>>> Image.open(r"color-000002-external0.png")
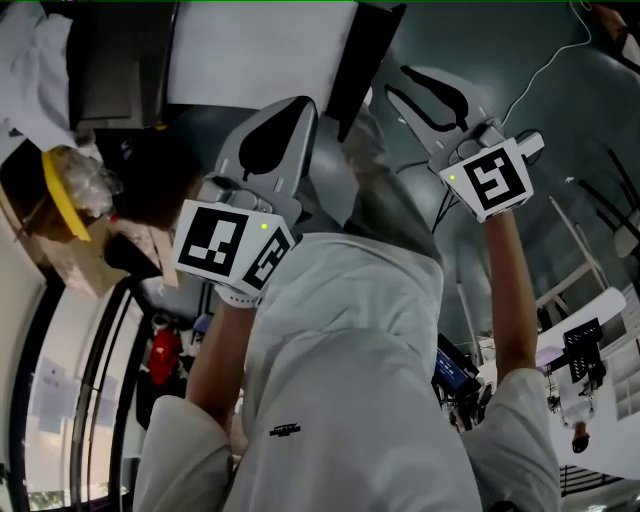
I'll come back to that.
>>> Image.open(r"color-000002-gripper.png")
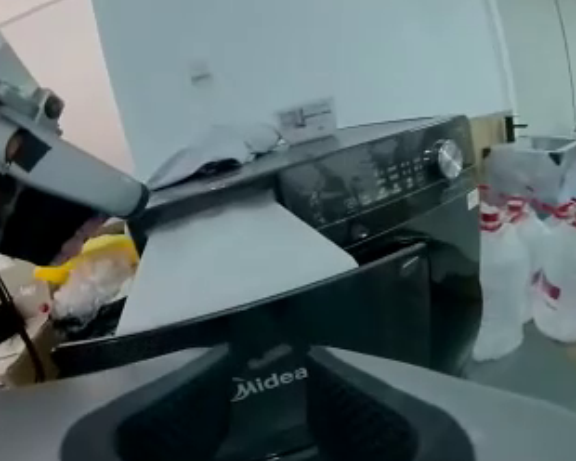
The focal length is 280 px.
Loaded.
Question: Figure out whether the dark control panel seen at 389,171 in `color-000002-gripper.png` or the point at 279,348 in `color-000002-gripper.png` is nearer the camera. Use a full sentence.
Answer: Measured from the camera, the closer of the point at 279,348 in `color-000002-gripper.png` and the dark control panel seen at 389,171 in `color-000002-gripper.png` is the point at 279,348 in `color-000002-gripper.png`.

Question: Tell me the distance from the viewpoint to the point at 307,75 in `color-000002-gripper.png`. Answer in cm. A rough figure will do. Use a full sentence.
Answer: The camera is separated from the point at 307,75 in `color-000002-gripper.png` by 116 cm.

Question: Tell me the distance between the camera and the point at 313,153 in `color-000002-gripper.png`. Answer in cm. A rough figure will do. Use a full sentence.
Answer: The point at 313,153 in `color-000002-gripper.png` is at a depth of 41 cm.

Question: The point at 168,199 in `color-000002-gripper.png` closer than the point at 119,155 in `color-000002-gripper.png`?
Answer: Yes

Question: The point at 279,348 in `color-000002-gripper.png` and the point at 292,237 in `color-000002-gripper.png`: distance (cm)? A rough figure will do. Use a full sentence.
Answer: A straight line from the point at 279,348 in `color-000002-gripper.png` to the point at 292,237 in `color-000002-gripper.png` would be 10 cm long.

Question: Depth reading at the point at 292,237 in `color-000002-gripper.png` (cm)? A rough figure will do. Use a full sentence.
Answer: Looking through the camera, the point at 292,237 in `color-000002-gripper.png` is about 23 cm away.

